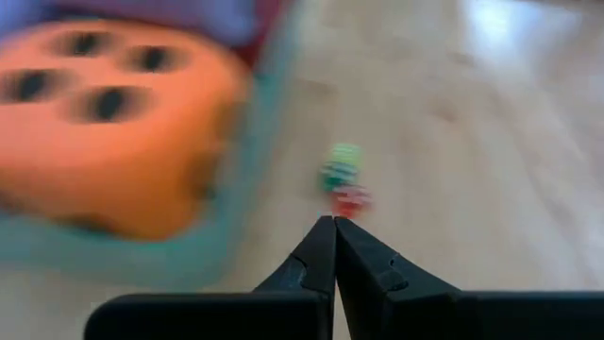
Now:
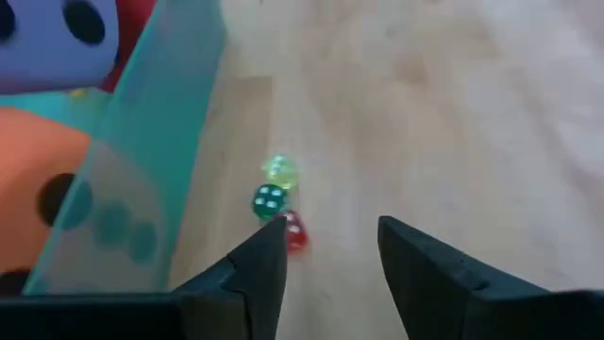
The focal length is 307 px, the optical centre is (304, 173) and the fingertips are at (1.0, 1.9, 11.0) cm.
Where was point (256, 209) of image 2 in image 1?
[326, 180]
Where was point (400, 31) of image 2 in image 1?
[436, 79]
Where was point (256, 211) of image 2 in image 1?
[326, 182]
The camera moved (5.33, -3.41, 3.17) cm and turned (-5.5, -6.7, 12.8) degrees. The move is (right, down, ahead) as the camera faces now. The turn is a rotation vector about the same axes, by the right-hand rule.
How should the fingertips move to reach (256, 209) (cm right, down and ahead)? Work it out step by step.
In image 1: (326, 180)
Lens distortion: small
Corrected for the turn = (326, 180) rotated by (5.5, 6.7, -12.8) degrees = (360, 141)
Disparity in x = 360 - 256 = 104 px
Pixels from centre = 360 - 304 = 56 px
Depth = (focal length * move right - pixels from centre * move ahead) / disparity = (307 * 5.33 - 56 * 3.17) / 104 = (1636.31 - 177.52) / 104 = 1458.79 / 104 = 14.0 cm
Right of the camera = (x - centre x) * depth / focal length = (256 - 304) * 14.0 / 307 = -2.2 cm
Down from the camera = (y - centre y) * depth / focal length = (209 - 173) * 14.0 / 307 = 1.6 cm
From the fingertips = (right, down, depth) - fingertips = (-2.2, 1.6, 14.0) - (1.0, 1.9, 11.0) = (-3.2, -0.3, 3.0) cm
Between the fingers? no
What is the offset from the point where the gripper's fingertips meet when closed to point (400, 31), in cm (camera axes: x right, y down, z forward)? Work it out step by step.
In image 1: (436, 79)
Lens distortion: small
Corrected for the turn = (436, 79) rotated by (5.5, 6.7, -12.8) degrees = (457, 5)
Disparity in x = 457 - 400 = 57 px
Pixels from centre = 457 - 304 = 153 px
Depth = (focal length * move right - pixels from centre * move ahead) / disparity = (307 * 5.33 - 153 * 3.17) / 57 = (1636.31 - 485.01) / 57 = 1151.3 / 57 = 20.2 cm
Right of the camera = (x - centre x) * depth / focal length = (400 - 304) * 20.2 / 307 = 6.3 cm
Down from the camera = (y - centre y) * depth / focal length = (31 - 173) * 20.2 / 307 = -9.3 cm
From the fingertips = (right, down, depth) - fingertips = (6.3, -9.3, 20.2) - (1.0, 1.9, 11.0) = (5.3, -11.2, 9.2) cm
Between the fingers? no
